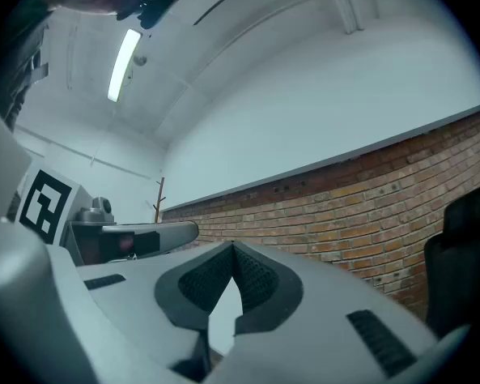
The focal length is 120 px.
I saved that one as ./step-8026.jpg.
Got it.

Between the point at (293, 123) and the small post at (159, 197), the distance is 1531 mm.
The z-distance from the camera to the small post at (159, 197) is 1288 mm.
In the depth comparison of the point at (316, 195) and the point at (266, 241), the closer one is the point at (316, 195).
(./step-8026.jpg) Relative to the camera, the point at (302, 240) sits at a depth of 697 mm.
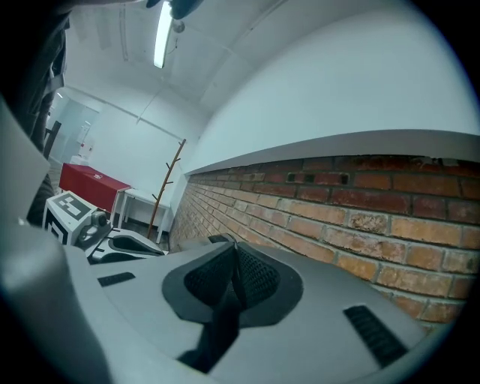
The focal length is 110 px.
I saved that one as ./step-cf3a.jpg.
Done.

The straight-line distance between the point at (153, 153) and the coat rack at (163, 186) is 1429 mm.
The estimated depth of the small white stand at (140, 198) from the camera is 1500 mm.
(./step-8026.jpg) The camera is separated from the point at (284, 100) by 838 mm.
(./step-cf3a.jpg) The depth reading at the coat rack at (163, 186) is 1179 mm.
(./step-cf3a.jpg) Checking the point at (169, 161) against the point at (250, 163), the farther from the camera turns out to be the point at (169, 161).
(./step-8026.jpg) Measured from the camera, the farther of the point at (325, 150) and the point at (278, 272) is the point at (325, 150).
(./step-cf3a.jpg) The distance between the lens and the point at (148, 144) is 1928 mm.
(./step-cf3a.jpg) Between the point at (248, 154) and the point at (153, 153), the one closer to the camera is the point at (248, 154).
